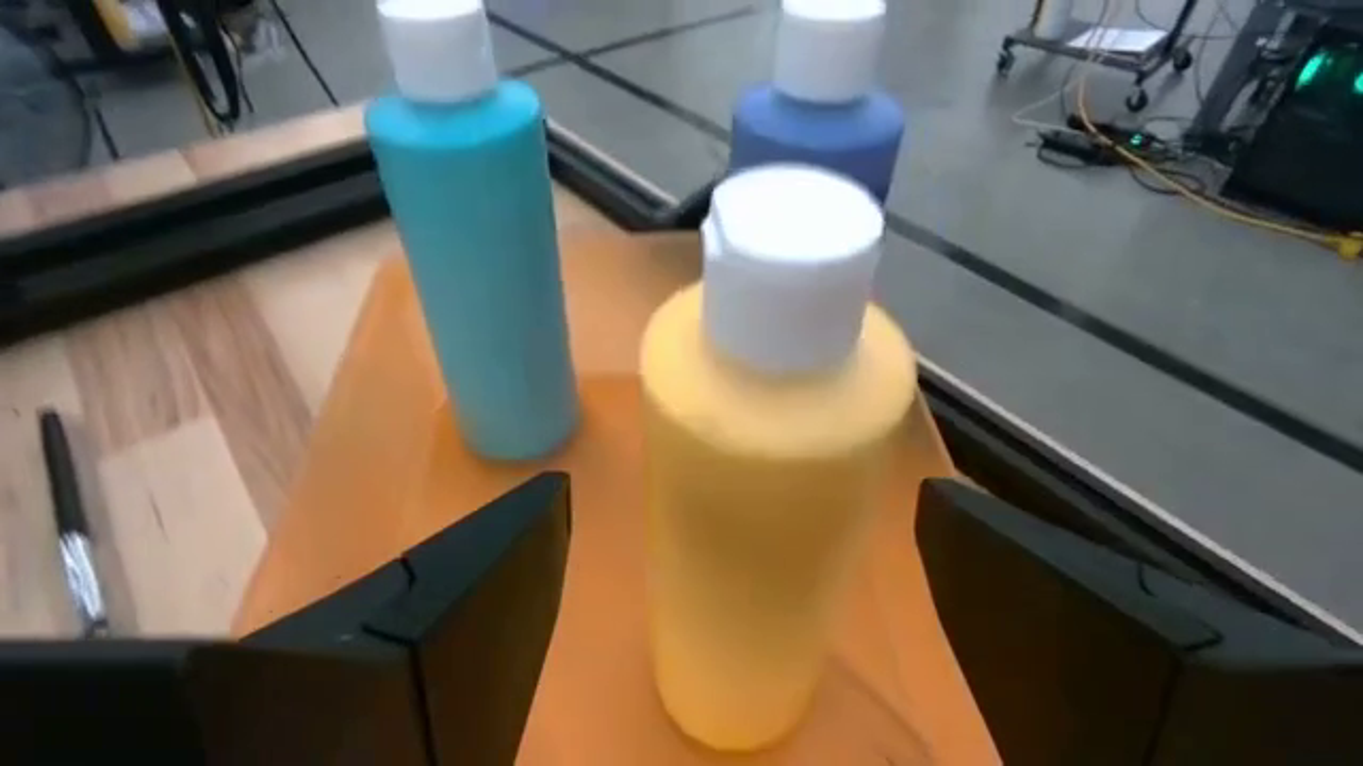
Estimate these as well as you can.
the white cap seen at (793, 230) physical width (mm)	26
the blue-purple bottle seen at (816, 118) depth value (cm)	19.0
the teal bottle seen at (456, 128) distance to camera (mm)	189
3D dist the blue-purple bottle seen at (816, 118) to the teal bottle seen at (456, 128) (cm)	9.9
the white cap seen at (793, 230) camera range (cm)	10.3
